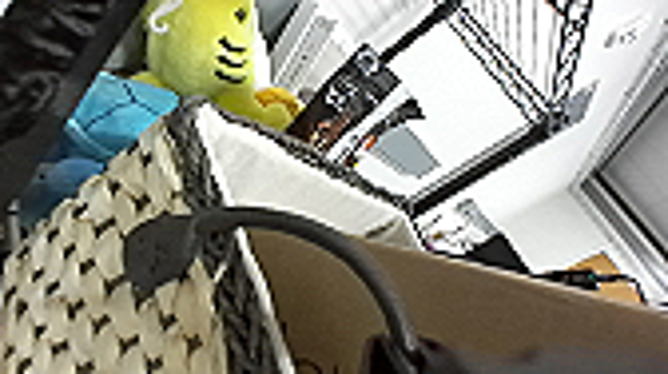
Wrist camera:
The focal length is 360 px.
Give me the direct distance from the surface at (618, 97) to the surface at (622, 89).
9 centimeters.
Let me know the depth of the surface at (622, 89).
167 centimeters.
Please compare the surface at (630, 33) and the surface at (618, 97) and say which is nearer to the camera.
The surface at (630, 33).
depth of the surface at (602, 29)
117 centimeters.
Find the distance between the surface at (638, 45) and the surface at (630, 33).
15 centimeters.
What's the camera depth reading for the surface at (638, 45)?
137 centimeters.
